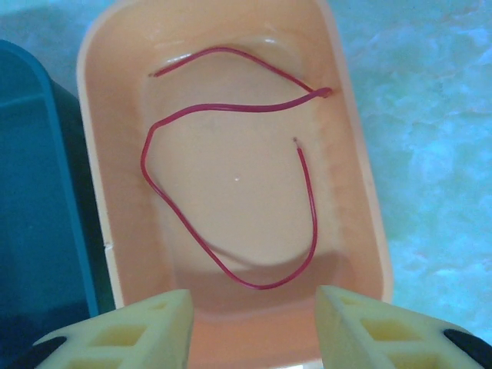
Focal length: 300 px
Without touching the camera, which way should the teal bin near (55, 287) be moved sideways so that it's centred horizontally in the frame? right
Is the orange tub near (227, 167) more than 50 mm from where the gripper's forward line would pass? (yes/no) no
From the teal bin near (55, 287), is the orange tub near (227, 167) down or up in the frame? up
